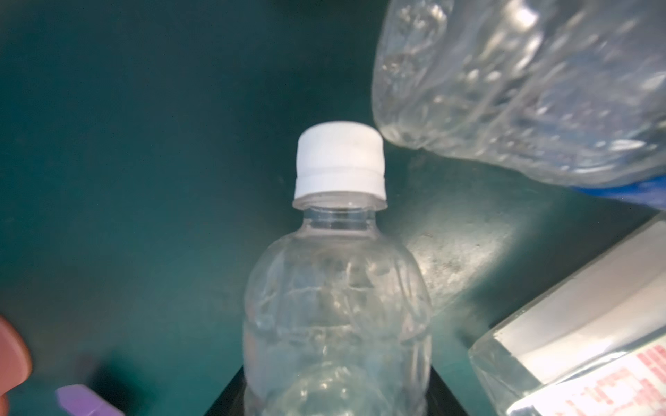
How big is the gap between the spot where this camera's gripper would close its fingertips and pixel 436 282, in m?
0.081

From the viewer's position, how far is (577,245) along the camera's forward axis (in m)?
0.119

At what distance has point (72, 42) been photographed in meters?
0.132

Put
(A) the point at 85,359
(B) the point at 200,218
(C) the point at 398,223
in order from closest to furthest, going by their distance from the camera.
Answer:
(C) the point at 398,223, (B) the point at 200,218, (A) the point at 85,359

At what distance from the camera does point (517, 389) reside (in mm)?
116

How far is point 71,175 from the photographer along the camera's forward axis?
160mm

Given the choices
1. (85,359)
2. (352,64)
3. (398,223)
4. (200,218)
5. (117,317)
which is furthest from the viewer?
(85,359)

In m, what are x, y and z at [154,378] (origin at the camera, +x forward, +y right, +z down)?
(0.211, -0.159, 0.133)

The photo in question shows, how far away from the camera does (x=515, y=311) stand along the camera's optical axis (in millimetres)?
136

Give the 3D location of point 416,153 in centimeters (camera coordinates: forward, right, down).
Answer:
(11.8, 4.5, -3.2)

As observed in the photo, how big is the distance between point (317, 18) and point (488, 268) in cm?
15.0

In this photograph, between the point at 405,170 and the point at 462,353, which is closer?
the point at 405,170

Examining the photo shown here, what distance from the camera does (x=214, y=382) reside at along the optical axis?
0.655 ft

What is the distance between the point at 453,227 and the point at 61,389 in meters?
0.391

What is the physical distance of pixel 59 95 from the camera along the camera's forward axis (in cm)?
14.4

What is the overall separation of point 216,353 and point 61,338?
6.41 inches

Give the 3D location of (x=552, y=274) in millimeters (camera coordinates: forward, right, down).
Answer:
(126, 122, 26)

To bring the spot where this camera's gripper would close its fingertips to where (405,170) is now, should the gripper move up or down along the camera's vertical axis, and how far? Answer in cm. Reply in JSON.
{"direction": "up", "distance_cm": 7.6}

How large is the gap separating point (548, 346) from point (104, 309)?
306mm

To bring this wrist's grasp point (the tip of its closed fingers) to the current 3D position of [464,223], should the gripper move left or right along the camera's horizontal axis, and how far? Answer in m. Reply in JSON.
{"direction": "right", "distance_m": 0.075}

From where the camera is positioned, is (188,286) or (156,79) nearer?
(156,79)

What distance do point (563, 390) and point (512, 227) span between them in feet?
0.228

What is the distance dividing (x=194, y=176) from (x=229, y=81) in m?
0.057

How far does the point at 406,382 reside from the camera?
69mm

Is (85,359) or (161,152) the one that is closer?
(161,152)

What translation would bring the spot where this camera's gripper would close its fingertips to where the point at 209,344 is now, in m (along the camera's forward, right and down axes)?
(0.092, -0.094, 0.041)

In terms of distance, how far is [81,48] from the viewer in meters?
0.132
